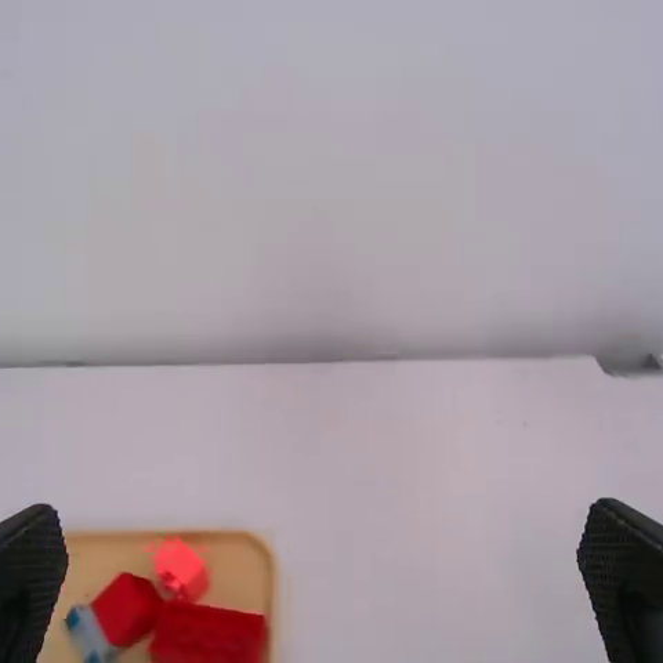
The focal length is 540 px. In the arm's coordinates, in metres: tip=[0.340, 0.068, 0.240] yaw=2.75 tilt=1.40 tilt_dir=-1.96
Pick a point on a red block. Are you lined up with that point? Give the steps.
Red block: pixel (210, 633)
Where the gripper would land if lowered vertically: below the image
Offset right in the image ≈ -0.077 m
Offset up in the image ≈ 0.098 m
Image right, in the arm's axes = (cos(yaw), sin(yaw)) = (cos(2.75), sin(2.75)) = (-0.924, 0.382)
Image up, in the arm's axes = (-sin(yaw), cos(yaw)) = (-0.382, -0.924)
Move = offset right × image right + offset up × image up = -0.077 × (-0.924, 0.382) + 0.098 × (-0.382, -0.924) = (0.034, -0.120) m
Target = tip + move = (0.340, 0.068) + (0.034, -0.120) = (0.374, -0.052) m
Length of the move = √(0.034² + (-0.120)²) = 0.125 m
Lined up (within 0.02 m)? 0.125 ≥ 0.02, so no
